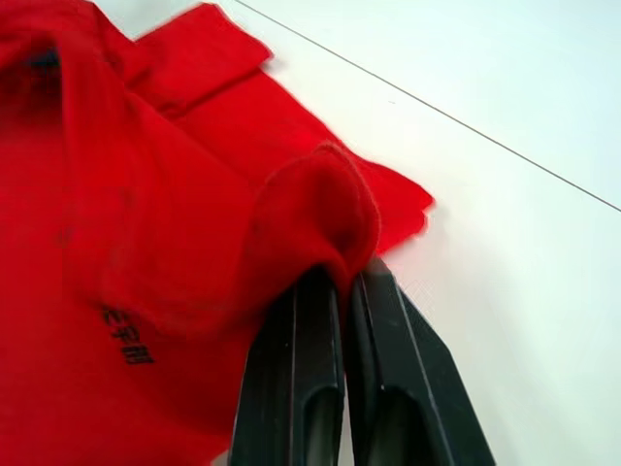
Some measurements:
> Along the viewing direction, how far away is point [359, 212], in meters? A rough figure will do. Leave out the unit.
0.08
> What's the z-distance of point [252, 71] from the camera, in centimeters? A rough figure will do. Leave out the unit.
23
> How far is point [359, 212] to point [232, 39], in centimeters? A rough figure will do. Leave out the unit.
21
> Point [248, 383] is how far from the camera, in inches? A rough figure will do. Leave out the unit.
2
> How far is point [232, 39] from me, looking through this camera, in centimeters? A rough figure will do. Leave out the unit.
24
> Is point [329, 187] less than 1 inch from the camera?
no
